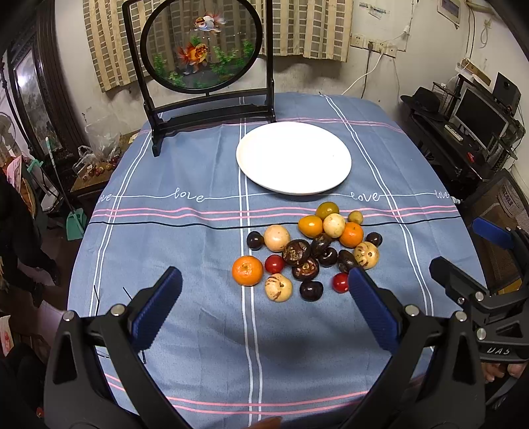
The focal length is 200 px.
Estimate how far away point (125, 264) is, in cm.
30.7
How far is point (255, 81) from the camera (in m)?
1.03
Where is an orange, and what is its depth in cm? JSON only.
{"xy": [247, 270], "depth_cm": 27.8}
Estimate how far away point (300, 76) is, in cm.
100.8
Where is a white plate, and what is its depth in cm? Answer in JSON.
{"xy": [291, 158], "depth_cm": 46.0}
